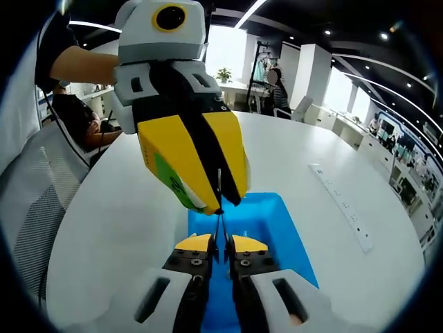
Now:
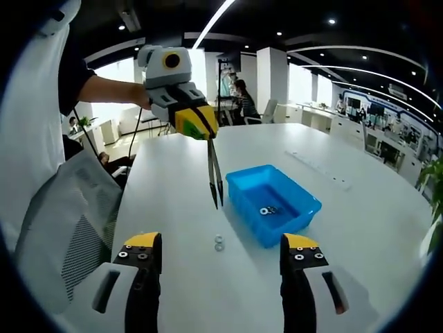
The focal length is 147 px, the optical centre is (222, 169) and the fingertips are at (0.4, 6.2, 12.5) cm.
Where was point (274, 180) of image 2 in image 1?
[273, 217]
